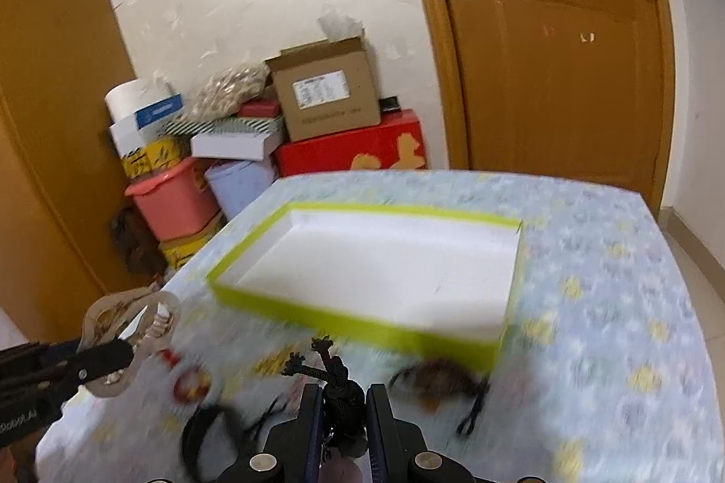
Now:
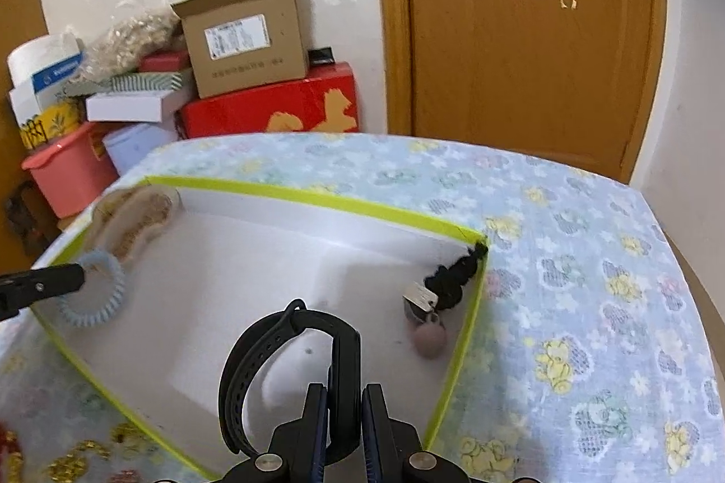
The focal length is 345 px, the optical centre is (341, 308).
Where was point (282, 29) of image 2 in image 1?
[358, 83]
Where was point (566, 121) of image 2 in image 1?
[600, 146]
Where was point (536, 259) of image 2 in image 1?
[559, 239]
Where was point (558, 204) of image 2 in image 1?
[575, 208]
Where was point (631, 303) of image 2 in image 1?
[621, 259]
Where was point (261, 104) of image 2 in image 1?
[345, 147]
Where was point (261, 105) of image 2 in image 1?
[345, 147]
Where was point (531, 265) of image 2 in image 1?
[556, 242]
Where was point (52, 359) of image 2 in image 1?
[242, 308]
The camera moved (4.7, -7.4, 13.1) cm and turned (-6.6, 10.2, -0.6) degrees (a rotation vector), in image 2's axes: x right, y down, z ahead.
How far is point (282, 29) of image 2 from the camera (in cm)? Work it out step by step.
Same point in image 1: (358, 83)
Lens distortion: too large to triangulate
Estimated depth ≈ 52.4 cm
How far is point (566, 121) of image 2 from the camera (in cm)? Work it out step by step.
Same point in image 1: (600, 146)
Lens distortion: too large to triangulate
Estimated depth ≈ 75.0 cm
